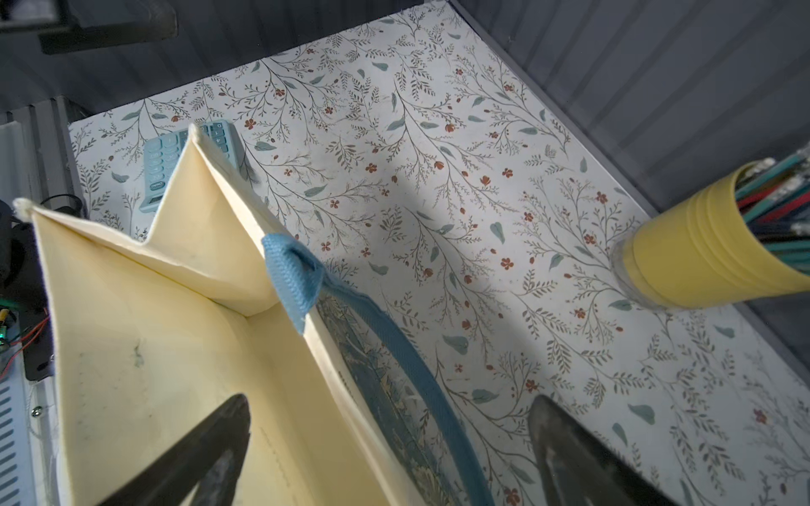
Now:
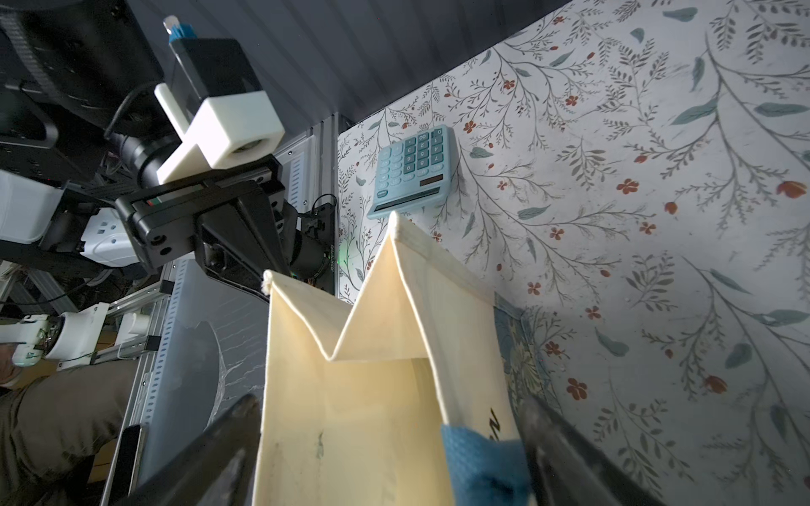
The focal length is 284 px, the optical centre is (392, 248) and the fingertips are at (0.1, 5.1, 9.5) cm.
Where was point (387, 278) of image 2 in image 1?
[194, 174]
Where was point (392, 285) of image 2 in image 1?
[200, 184]
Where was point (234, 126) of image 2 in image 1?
out of view
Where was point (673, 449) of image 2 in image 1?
[417, 317]
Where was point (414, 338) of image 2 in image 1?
[230, 251]
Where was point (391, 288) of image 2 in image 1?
[199, 187]
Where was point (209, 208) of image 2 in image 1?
out of view
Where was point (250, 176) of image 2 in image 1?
out of view
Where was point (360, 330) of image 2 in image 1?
[172, 222]
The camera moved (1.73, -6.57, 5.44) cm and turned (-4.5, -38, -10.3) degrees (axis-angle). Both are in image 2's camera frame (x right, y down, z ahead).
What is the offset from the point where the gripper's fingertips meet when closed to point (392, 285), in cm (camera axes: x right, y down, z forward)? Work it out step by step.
Same point in image 1: (200, 184)
Lens distortion: small
Corrected for the turn = (200, 184) rotated by (4.5, 38, 10.3) degrees = (423, 159)
Shift in y = 159 − 285 = -126 px
Pixels from centre = 159 − 248 = -89 px
Depth = (focal length × move down − pixels from centre × move ahead) ÷ shift = (284 × (-6.57) − (-89) × 5.44) ÷ (-126) = (-1865.88 − (-484.16)) ÷ (-126) = -1381.72 ÷ (-126) = 11.0 cm
Right of the camera = (x − centre x) × depth ÷ focal length = (392 − 392) × 11.0 ÷ 284 = 0.0 cm
Down from the camera = (y − centre y) × depth ÷ focal length = (285 − 248) × 11.0 ÷ 284 = 1.4 cm
From the fingertips = (right, down, depth) − fingertips = (0.0, 1.4, 11.0) − (0.1, 5.1, 9.5) = (-0.1, -3.7, 1.5) cm
Between the fingers? no
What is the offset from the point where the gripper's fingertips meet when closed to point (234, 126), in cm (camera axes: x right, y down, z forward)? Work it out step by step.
Same point in image 1: out of view, so can't triangulate
Depth by eye ≈ 11.4 cm
Right of the camera ≈ -6.3 cm
Down from the camera ≈ -4.6 cm
From the fingertips = (right, down, depth) − fingertips = (-6.3, -4.6, 11.4) − (0.1, 5.1, 9.5) = (-6.4, -9.7, 1.9) cm
Between the fingers? no
